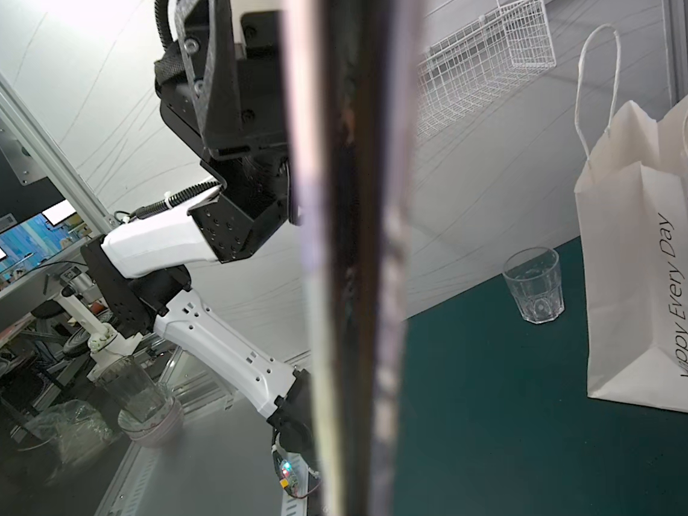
[INFO] the tumbler depth from viewpoint: 630 mm
[INFO] distance from the white paper bag near (653, 280) to the tumbler near (535, 283): 221 mm
[INFO] length estimate for the tumbler: 121 mm
